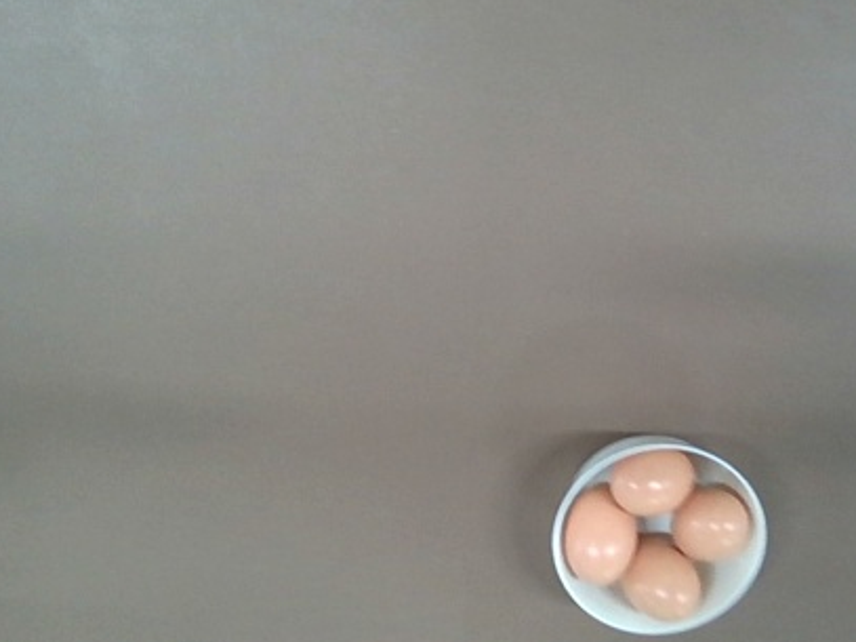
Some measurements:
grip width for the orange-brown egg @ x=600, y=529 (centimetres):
4
